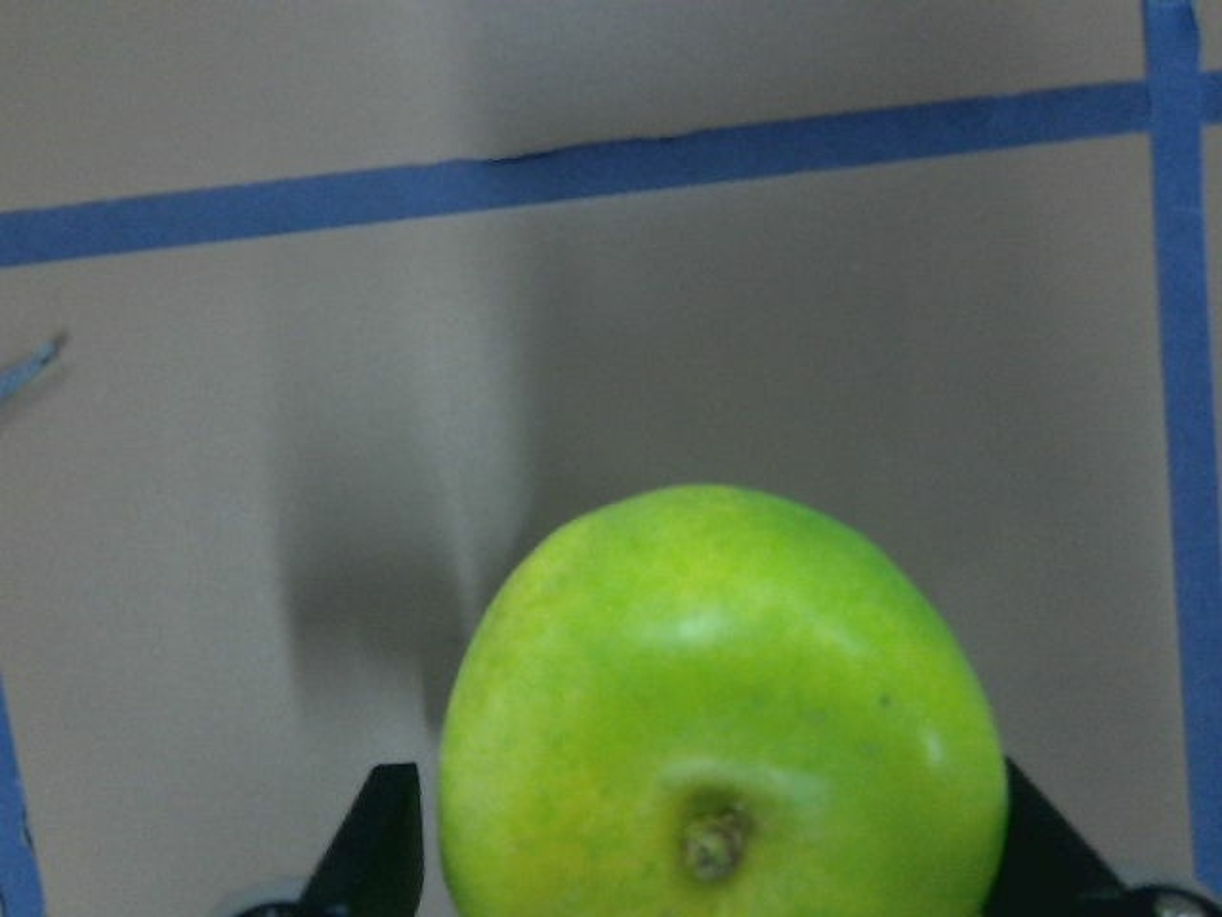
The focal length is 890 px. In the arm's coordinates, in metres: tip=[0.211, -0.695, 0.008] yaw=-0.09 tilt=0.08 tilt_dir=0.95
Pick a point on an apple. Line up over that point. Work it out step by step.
Apple: at (720, 719)
Where the gripper would land: (684, 779)
Error right in the picture ≈ 0.001 m
Error up in the picture ≈ 0.024 m
Picture right, in the arm's axes = (cos(yaw), sin(yaw)) = (cos(-0.09), sin(-0.09)) = (0.996, -0.090)
Picture up, in the arm's axes = (-sin(yaw), cos(yaw)) = (0.090, 0.996)
Move = error right · picture right + error up · picture up = 0.001 · (0.996, -0.090) + 0.024 · (0.090, 0.996) = (0.003, 0.024) m
Target = tip + move = (0.211, -0.695) + (0.003, 0.024) = (0.214, -0.671) m
Distance to move = √(0.003² + 0.024²) = 0.024 m
Lined up already (within 0.02 m)? 0.024 ≥ 0.02, so no
